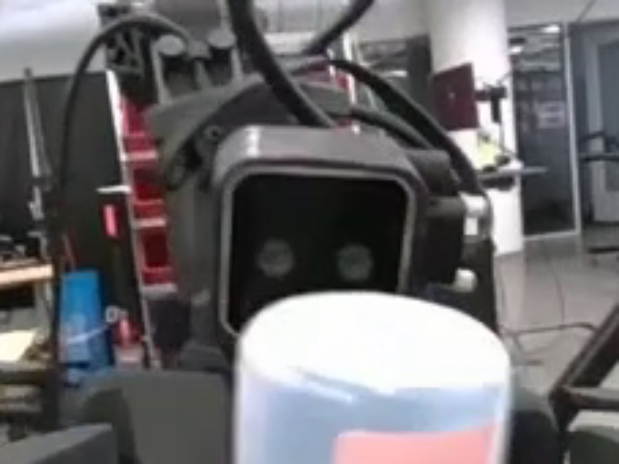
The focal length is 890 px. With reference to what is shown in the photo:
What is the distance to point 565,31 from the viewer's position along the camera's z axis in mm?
4971

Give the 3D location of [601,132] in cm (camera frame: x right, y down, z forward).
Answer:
(157.0, -52.6, 491.2)

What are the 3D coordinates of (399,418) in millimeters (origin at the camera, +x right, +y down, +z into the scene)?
(10, 22, 102)

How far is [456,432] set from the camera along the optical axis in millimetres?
104

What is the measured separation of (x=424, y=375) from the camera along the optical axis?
0.104 meters

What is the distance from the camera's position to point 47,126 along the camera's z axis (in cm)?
428.1

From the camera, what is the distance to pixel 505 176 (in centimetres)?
393.9

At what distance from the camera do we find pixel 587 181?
4.876 metres

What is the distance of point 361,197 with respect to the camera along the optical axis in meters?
0.201

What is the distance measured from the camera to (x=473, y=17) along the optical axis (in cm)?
491.6

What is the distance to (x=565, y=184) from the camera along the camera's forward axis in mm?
4873
